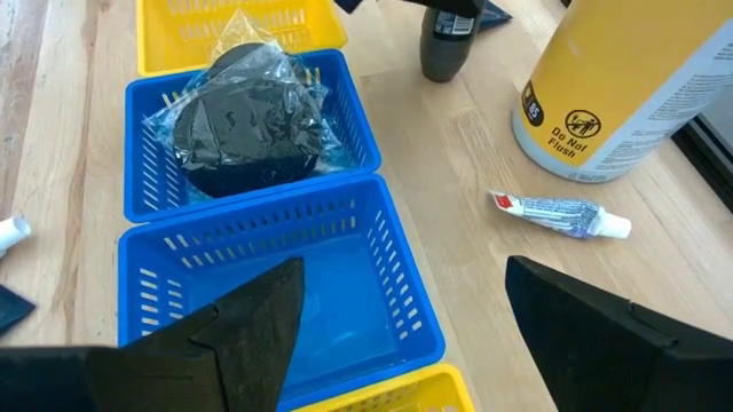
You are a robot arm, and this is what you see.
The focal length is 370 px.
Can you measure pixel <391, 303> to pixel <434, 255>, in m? It comes to 0.054 m.
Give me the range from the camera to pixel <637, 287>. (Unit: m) Maybe 0.262 m.
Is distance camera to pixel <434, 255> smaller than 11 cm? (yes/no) No
